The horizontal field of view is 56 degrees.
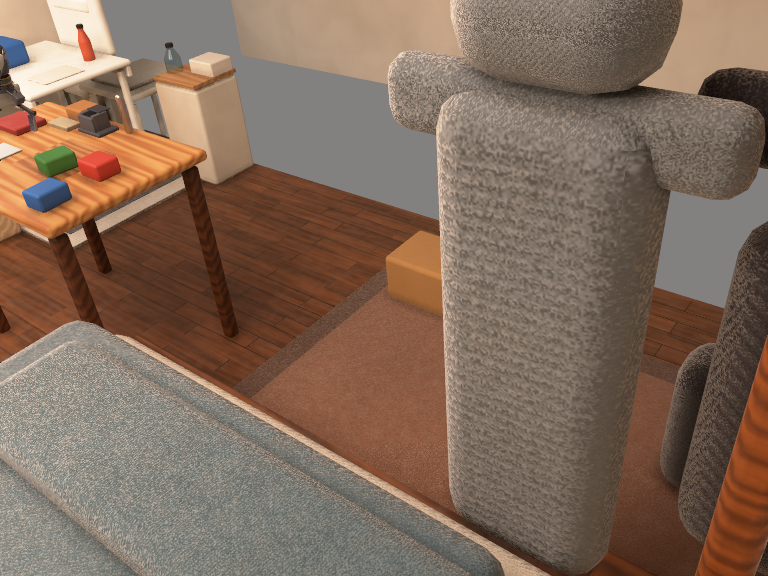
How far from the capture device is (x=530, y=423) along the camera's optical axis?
4.601ft

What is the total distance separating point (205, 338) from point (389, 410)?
0.900 m

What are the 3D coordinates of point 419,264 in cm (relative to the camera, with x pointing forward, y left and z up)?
(288.6, -14.2, 9.4)

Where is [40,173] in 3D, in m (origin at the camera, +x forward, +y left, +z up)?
(2.424, 1.153, 0.384)

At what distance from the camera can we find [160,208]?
3.910 meters

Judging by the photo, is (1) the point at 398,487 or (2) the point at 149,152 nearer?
(1) the point at 398,487

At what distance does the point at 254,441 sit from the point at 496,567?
0.604 meters

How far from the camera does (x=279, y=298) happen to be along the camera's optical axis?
10.329ft

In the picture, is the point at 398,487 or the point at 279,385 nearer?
the point at 398,487

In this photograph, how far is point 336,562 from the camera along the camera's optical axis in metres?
1.293

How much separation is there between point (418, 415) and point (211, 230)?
1.014 m

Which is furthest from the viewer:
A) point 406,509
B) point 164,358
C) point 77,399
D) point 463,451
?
point 164,358

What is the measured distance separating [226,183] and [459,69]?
310.6 cm

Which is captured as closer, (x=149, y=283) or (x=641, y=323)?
(x=641, y=323)

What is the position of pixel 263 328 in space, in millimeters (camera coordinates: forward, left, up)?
(2985, 498, -167)

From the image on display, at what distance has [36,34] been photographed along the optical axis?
417.3 cm

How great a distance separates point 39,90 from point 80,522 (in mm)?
2598

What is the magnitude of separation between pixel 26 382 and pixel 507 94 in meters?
1.350

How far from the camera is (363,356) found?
2.757m

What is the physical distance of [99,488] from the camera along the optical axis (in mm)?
1473

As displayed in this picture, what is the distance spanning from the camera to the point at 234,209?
3836 millimetres

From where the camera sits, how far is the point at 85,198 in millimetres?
2254

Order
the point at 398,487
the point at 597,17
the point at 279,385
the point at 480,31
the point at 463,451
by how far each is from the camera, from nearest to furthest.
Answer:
the point at 597,17 < the point at 480,31 < the point at 463,451 < the point at 398,487 < the point at 279,385
